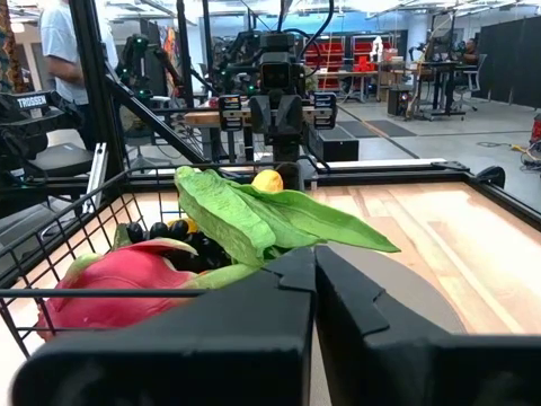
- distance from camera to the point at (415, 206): 64.0 centimetres
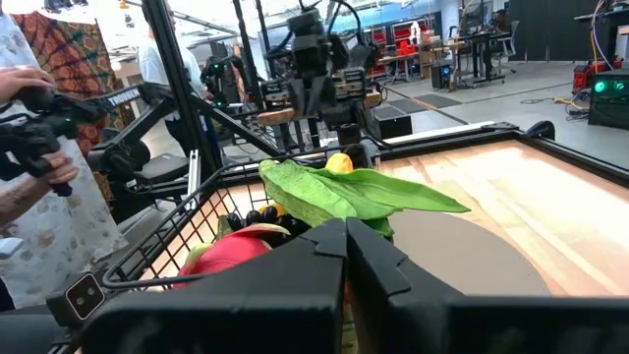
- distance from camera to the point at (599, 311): 3.4 centimetres
